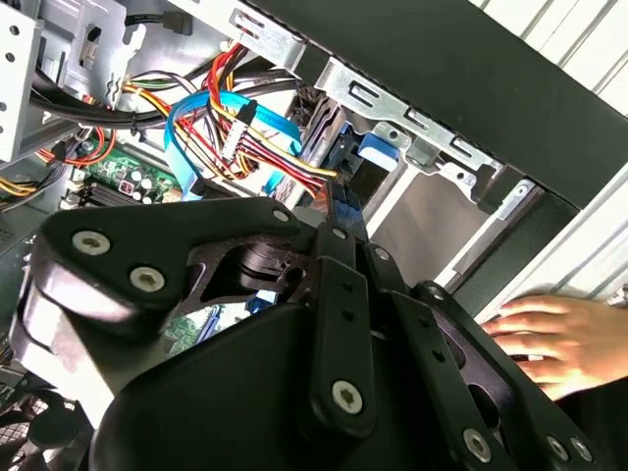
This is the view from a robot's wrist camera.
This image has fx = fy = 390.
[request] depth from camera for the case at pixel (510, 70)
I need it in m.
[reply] 0.136 m.
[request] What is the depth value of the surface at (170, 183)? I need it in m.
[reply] 0.325 m.
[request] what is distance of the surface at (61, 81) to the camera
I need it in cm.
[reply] 25.0 cm.
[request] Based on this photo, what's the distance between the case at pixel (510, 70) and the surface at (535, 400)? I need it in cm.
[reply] 10.9 cm.
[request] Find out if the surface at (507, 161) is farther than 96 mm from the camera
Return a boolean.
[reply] True
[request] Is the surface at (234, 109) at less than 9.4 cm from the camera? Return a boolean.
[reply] False
